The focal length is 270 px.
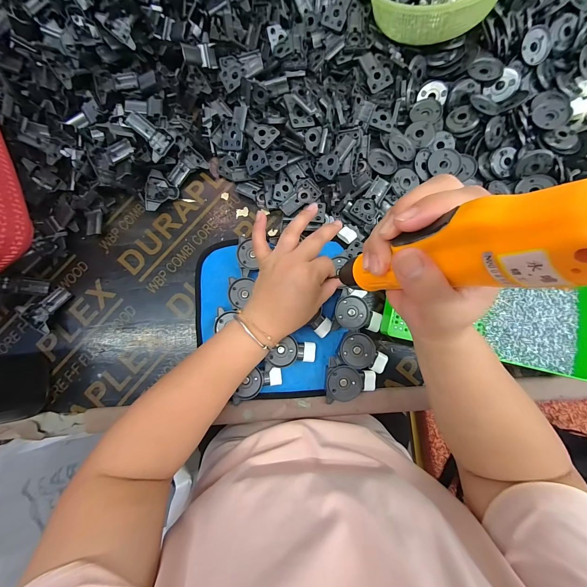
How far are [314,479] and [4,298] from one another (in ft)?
1.521

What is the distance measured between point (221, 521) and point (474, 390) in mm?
232

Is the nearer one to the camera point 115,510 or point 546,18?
point 115,510

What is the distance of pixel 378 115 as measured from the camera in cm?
38.0

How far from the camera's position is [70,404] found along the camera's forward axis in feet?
1.176

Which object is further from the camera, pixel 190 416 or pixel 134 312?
pixel 134 312

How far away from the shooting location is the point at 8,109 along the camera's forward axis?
13.69 inches

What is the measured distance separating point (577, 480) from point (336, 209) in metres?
0.359

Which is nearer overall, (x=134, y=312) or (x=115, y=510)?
(x=115, y=510)

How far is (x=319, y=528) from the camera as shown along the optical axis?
0.222m

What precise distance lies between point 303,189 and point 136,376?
34.8 centimetres

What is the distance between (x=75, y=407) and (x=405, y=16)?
2.278 ft

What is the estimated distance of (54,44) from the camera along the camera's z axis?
36.5 centimetres

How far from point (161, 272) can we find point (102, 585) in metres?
0.307

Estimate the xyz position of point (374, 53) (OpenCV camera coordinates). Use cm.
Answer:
(11.8, -35.5, 40.1)

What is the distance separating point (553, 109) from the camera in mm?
378

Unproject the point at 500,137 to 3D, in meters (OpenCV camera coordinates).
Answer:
(0.288, -0.220, 0.390)

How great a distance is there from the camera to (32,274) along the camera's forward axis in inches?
14.45

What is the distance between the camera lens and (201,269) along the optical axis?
0.379m

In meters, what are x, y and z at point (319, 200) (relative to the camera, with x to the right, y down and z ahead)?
(0.036, -0.135, 0.392)

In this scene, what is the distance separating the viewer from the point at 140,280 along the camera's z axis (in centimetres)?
37.8
